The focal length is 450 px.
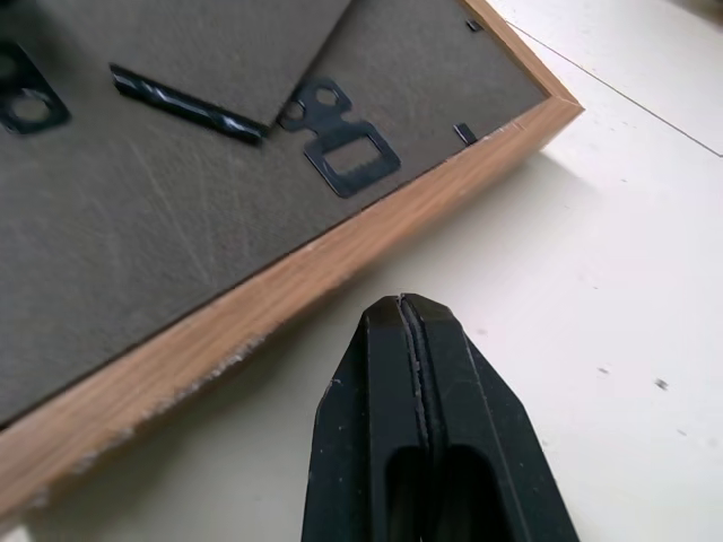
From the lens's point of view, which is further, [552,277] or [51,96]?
[552,277]

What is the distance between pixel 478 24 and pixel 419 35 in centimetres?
2.7

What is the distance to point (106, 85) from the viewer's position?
0.09 m

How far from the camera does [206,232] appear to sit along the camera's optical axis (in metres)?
0.09

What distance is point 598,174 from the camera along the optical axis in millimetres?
168

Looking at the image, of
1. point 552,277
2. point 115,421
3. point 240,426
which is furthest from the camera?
point 552,277

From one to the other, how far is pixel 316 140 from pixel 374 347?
54 millimetres

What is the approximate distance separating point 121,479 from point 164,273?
1.45 inches

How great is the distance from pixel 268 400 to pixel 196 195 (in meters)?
0.04

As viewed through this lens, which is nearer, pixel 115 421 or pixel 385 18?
pixel 115 421

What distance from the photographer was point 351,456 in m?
0.06

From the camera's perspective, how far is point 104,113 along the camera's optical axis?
91 mm

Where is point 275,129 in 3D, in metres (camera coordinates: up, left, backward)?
(0.033, 0.019, -0.104)

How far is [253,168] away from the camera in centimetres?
9.7

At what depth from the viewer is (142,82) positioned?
9.7 cm

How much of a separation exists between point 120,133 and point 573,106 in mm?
135

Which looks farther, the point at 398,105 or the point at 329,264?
the point at 398,105

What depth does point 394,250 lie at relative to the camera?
0.10m

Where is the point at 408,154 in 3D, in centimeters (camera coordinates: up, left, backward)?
(3.0, -1.3, -11.3)

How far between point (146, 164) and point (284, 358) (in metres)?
0.05

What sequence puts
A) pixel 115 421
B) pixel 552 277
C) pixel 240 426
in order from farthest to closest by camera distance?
pixel 552 277 > pixel 240 426 > pixel 115 421

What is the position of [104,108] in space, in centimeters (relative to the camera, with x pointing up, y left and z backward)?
(3.4, 5.2, -9.2)

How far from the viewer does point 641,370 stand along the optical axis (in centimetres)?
12.2
